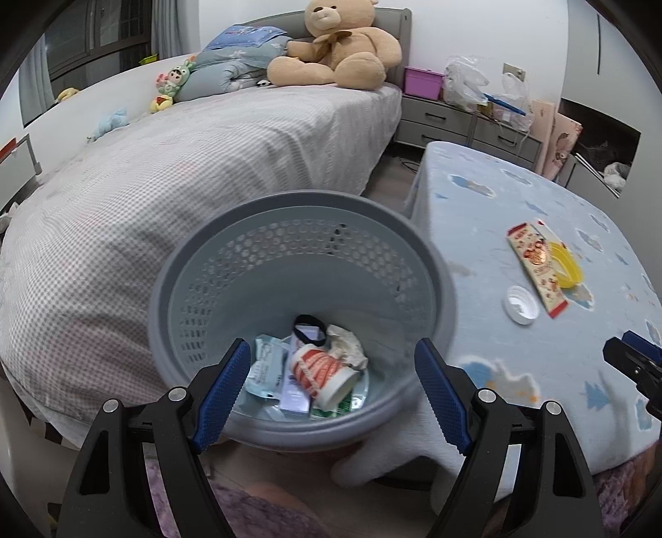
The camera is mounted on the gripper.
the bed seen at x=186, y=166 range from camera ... 26.5 cm
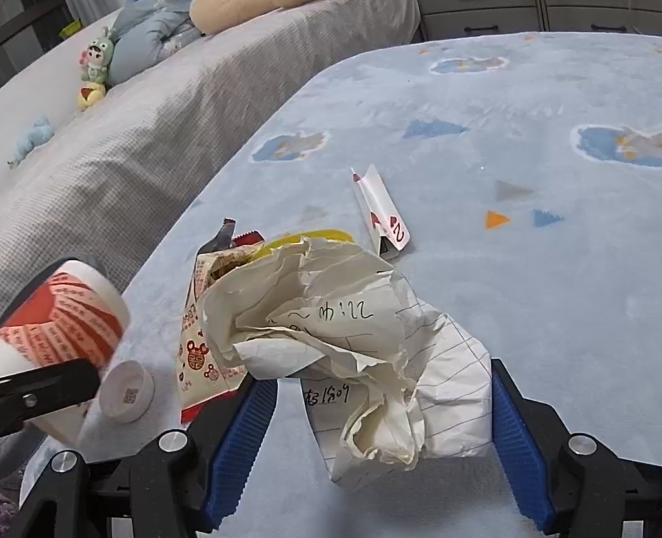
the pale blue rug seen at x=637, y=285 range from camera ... 14.4 cm
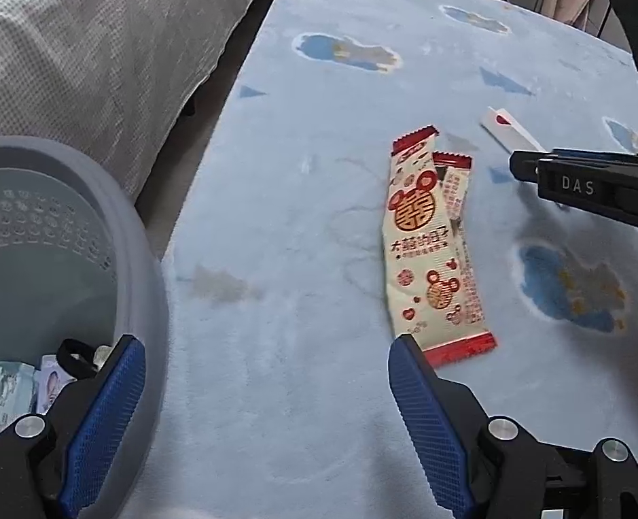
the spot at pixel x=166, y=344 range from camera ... 15.7 cm
